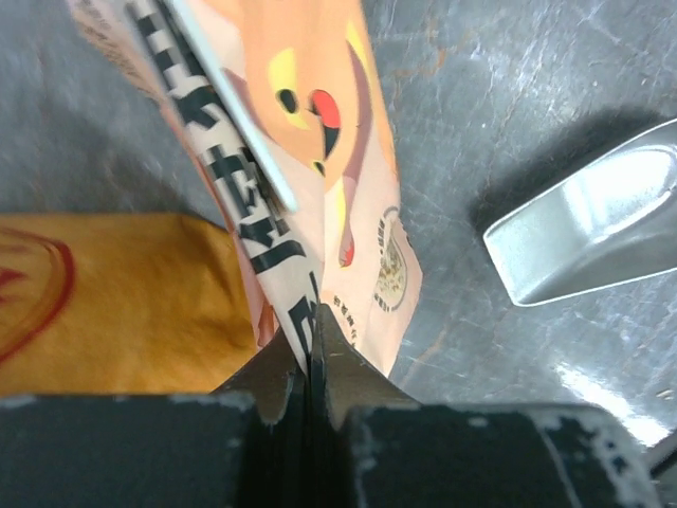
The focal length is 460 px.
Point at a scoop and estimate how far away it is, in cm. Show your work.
Location: (656, 205)
Opposite edges: (605, 154), (662, 273)
Size in the image = sqrt((662 - 605)**2 + (273 - 154)**2) = 132 px
True size ~ 7.4 cm
Distance = focal length * true size / size in the image = 460 * 7.4 / 132 = 25.8 cm
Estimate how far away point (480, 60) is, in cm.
25.3
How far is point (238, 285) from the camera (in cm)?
28.8
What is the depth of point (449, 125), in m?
0.266
